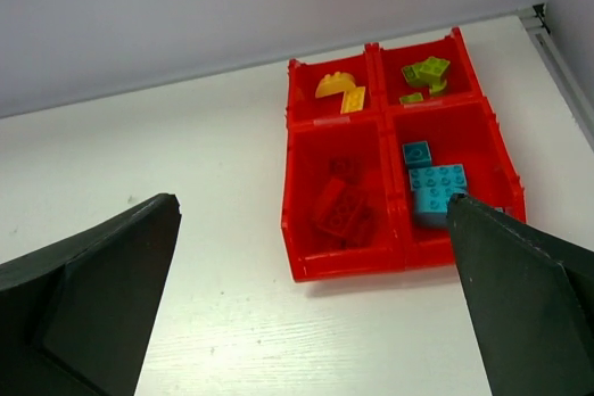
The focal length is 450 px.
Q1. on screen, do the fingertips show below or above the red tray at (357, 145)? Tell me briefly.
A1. The fingertips appear below the red tray at (357, 145) in the photo.

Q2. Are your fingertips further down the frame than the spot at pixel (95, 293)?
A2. No.

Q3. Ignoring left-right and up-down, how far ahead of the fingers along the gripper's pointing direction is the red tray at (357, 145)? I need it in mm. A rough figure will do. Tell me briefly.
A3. About 282 mm along the axis.

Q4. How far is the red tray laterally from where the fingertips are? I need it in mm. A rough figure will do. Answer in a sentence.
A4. That's 57 mm right.

